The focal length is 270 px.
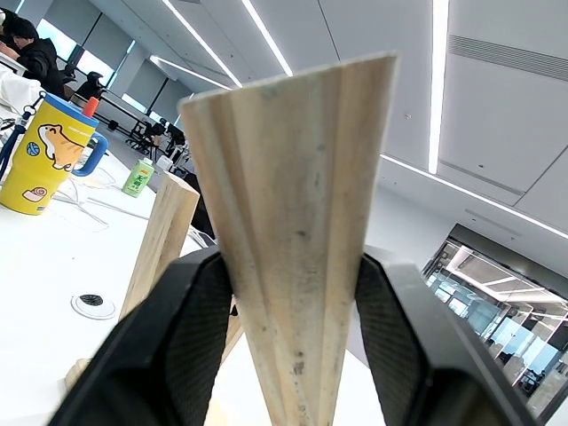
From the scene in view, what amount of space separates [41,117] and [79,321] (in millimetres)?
354

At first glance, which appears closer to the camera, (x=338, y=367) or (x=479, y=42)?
(x=338, y=367)

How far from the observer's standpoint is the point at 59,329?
1.028 feet

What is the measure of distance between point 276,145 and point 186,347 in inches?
1.98

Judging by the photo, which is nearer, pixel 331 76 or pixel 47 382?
pixel 331 76

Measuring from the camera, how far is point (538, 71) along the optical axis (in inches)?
71.03

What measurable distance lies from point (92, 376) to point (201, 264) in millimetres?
35

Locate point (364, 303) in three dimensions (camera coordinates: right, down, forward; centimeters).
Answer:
(2.3, 2.2, 8.3)

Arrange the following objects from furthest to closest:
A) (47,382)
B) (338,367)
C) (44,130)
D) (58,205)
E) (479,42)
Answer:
(479,42) → (58,205) → (44,130) → (47,382) → (338,367)

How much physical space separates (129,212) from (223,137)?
33.43 inches

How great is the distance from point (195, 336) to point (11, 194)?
61.3 centimetres

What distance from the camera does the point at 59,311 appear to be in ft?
1.11

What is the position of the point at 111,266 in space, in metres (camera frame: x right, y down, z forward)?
(-0.325, 0.064, 0.491)

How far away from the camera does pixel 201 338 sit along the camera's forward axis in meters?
0.07

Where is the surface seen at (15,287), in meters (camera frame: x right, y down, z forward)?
(-0.339, 0.069, 0.328)

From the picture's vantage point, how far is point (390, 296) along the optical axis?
2.52 inches

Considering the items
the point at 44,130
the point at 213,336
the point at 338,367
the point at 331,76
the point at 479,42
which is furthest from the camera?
the point at 479,42

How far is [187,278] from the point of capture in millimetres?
69

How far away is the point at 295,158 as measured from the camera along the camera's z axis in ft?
0.20

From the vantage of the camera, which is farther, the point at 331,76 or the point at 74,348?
the point at 74,348

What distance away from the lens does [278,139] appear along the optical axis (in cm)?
6.0

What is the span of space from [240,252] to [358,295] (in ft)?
0.14

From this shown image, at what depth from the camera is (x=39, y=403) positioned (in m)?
0.23
